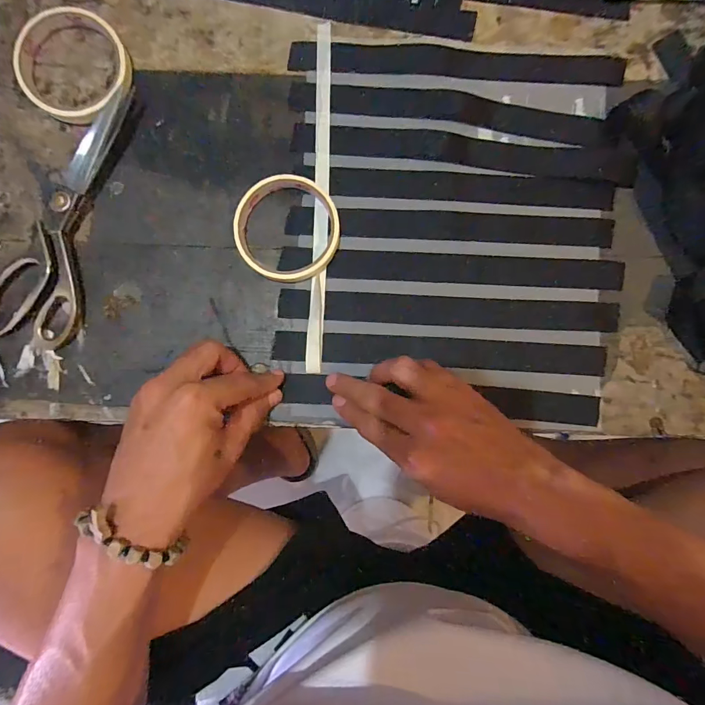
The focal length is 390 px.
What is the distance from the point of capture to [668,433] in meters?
0.324

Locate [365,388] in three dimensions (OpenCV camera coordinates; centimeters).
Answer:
(0.9, 2.7, 28.7)

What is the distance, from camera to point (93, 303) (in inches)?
12.90

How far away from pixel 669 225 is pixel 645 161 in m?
0.058

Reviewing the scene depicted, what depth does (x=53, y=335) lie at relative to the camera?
1.058ft

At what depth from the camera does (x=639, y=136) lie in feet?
1.091

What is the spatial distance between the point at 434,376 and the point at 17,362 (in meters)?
0.346

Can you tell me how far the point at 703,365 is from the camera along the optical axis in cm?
32.8

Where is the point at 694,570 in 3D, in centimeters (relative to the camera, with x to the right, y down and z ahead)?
(20.4, 13.0, 23.6)

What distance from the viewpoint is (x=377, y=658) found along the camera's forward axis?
10.26 inches

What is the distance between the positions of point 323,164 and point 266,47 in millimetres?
117

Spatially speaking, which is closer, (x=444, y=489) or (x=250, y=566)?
(x=444, y=489)

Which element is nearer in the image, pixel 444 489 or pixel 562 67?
pixel 444 489

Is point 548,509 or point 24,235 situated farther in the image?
point 24,235

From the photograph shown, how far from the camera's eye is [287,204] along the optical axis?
0.335m

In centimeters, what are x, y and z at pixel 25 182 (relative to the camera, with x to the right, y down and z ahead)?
(-28.0, -14.6, 32.5)

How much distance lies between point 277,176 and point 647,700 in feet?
1.384

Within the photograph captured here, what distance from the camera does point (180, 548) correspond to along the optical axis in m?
0.239

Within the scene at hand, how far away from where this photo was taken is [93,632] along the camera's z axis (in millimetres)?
218

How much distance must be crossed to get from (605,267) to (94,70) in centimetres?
47.4

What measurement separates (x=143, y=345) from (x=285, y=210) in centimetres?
16.8
